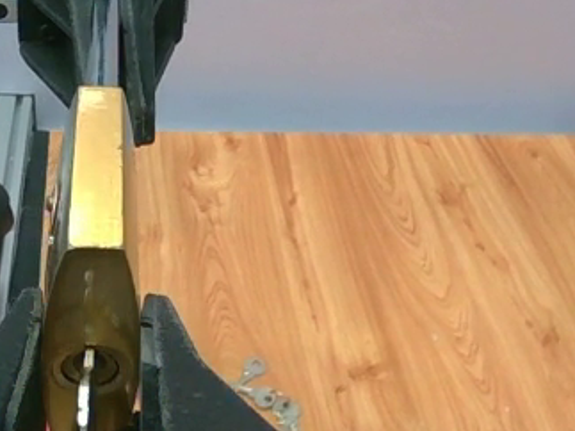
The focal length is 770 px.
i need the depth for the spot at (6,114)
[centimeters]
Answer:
About 83.2 centimeters.
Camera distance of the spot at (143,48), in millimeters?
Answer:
About 216 millimeters.
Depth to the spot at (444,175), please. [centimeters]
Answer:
About 88.7 centimeters.
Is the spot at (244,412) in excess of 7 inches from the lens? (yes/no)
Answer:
No.
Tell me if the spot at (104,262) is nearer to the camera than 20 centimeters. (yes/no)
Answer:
Yes.
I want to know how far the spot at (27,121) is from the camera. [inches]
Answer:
About 32.7 inches.
